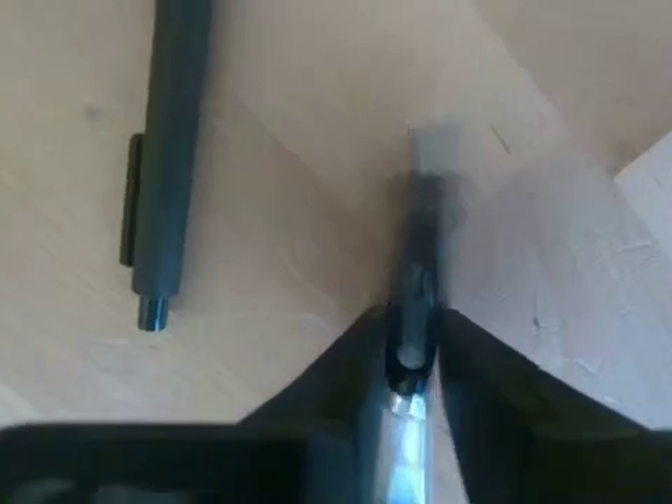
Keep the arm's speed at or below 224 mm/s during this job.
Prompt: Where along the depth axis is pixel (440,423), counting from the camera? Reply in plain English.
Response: Maybe 10.9 cm.

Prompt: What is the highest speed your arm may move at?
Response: 224 mm/s

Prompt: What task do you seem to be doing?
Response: Handling a slim dark object

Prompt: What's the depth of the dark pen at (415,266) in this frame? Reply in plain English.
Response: Around 10.1 cm.

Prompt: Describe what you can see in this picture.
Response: A dark pen with a clip lies on a light wooden surface at the left, while black gripper fingers hold a blurry, slim dark object near the centre and a pale corner shows at the right edge.

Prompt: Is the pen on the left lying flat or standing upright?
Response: It is lying flat on the surface.

